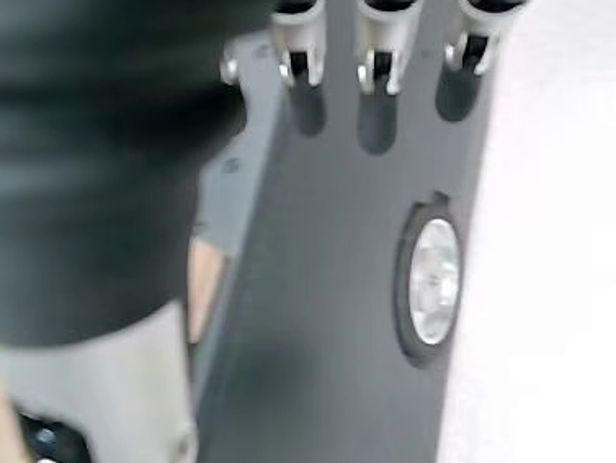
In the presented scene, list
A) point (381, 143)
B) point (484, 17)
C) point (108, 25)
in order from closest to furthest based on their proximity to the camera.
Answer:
point (108, 25) < point (484, 17) < point (381, 143)

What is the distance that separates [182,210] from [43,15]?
0.084 feet

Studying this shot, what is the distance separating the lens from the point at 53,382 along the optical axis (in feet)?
0.221

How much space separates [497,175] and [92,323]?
674mm

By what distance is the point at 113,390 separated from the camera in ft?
0.231

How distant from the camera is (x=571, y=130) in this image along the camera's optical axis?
2.193ft

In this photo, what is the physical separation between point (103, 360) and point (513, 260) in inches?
24.86

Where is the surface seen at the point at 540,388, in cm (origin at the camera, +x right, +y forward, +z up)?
(26.3, 57.9, -17.9)

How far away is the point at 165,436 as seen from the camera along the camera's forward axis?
8.0 centimetres

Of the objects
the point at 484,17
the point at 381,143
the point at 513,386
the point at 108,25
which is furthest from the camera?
the point at 513,386

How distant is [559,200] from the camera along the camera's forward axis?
0.643 metres

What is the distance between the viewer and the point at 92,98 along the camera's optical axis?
5.0 cm

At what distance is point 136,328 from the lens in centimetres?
6.8

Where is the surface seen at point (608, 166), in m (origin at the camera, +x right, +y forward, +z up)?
(0.370, 0.640, 0.080)

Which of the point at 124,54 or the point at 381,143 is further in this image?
the point at 381,143

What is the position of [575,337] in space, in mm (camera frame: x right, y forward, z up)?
(306, 586, -122)

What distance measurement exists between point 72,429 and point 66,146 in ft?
0.142

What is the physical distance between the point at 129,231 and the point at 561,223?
0.662 m

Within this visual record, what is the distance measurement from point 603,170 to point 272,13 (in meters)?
0.686

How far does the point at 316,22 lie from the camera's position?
0.147 meters

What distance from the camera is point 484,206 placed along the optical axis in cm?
66.5

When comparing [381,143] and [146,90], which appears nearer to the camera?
[146,90]

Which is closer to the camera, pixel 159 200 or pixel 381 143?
pixel 159 200
